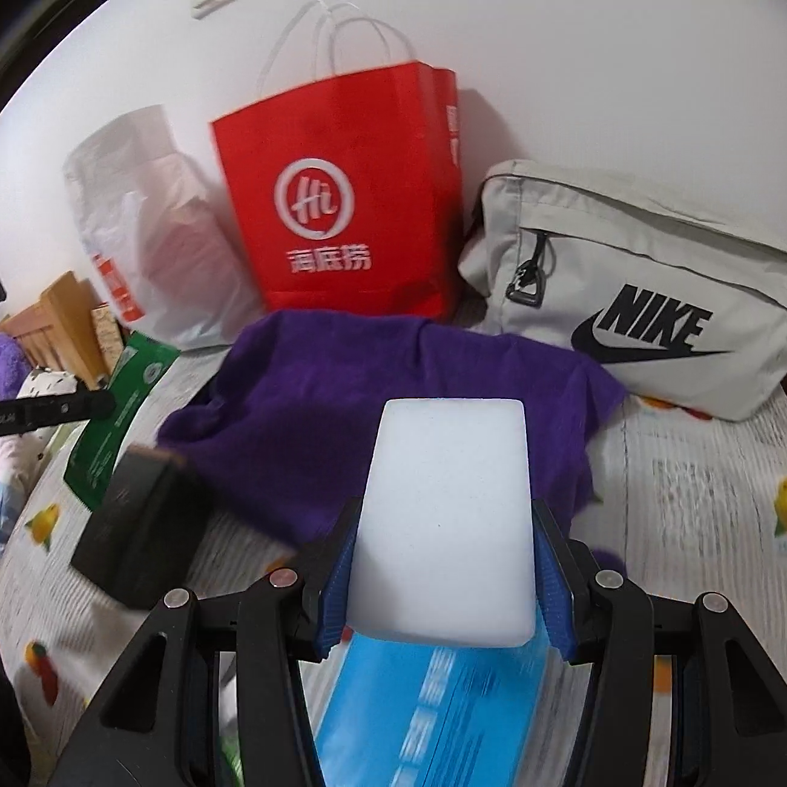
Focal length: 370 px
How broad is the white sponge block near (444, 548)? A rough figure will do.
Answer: Looks like 5 cm.
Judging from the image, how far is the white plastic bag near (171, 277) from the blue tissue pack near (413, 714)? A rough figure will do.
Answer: Roughly 45 cm in a straight line.
